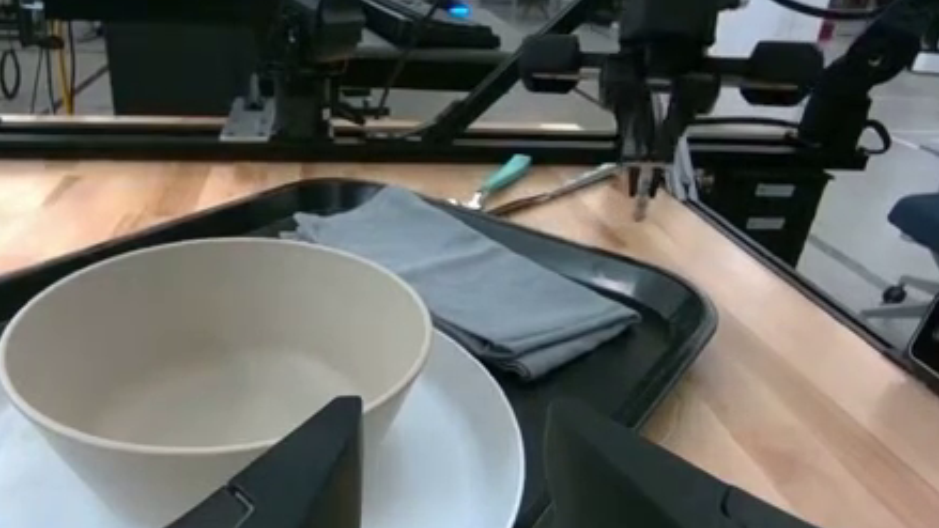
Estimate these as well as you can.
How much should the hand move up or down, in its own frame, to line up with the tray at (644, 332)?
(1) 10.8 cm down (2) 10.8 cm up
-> (1) 10.8 cm down
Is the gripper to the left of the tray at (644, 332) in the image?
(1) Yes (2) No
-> (1) Yes
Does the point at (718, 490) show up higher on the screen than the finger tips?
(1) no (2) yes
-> (1) no
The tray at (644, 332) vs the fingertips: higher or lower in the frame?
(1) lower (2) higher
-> (2) higher
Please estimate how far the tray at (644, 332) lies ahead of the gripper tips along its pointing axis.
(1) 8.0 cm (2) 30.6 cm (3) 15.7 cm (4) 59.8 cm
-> (2) 30.6 cm
